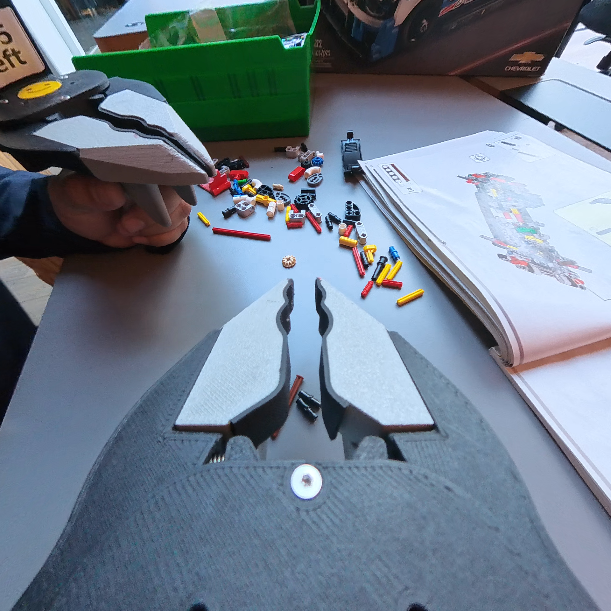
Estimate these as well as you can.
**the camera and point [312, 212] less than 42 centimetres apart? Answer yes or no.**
yes

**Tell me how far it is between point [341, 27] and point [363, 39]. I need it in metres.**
Looks like 0.040 metres.

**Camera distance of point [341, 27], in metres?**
It's roughly 0.429 metres from the lens.

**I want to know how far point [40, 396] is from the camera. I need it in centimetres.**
Estimated at 18.2 centimetres.

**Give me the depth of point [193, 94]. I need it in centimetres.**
It's roughly 31.4 centimetres from the lens.

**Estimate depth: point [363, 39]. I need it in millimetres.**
Somewhere near 433 millimetres.

